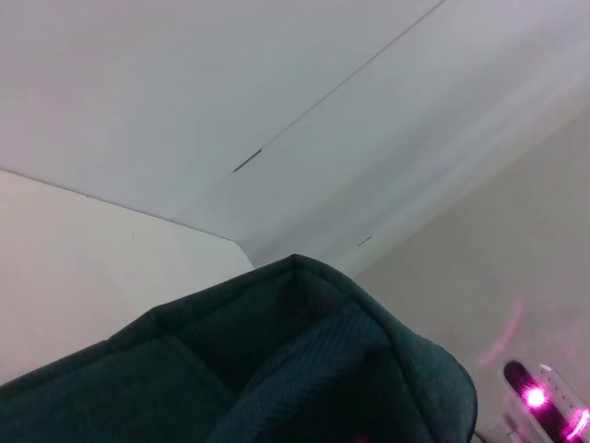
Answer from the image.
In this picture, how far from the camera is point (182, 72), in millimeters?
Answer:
479 millimeters
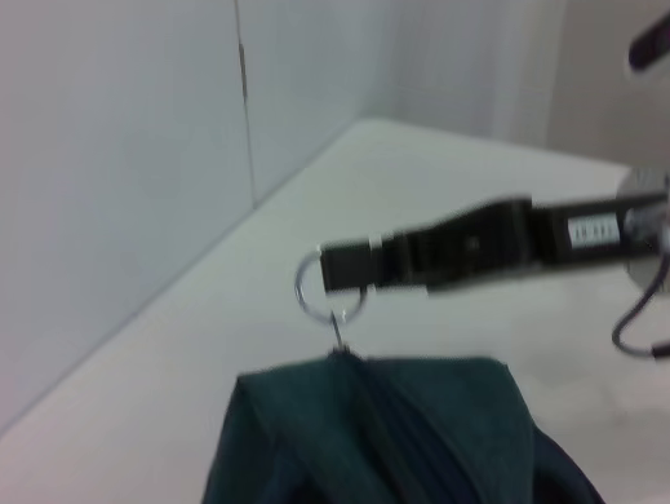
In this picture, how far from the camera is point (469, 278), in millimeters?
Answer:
389 millimeters
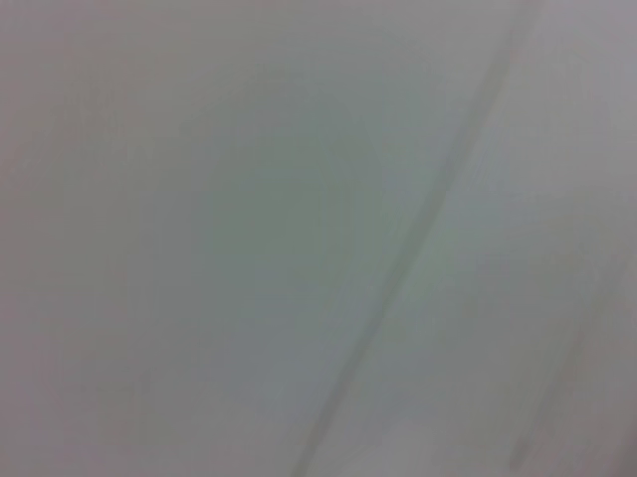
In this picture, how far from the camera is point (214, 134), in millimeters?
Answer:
434 millimeters
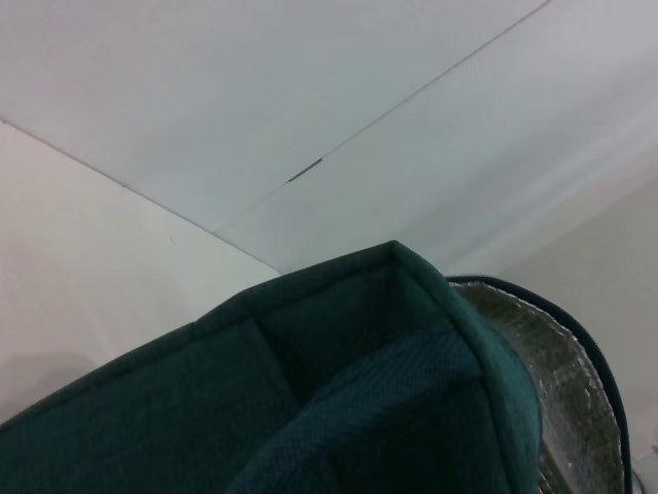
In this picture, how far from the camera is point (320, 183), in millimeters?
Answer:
697 millimeters
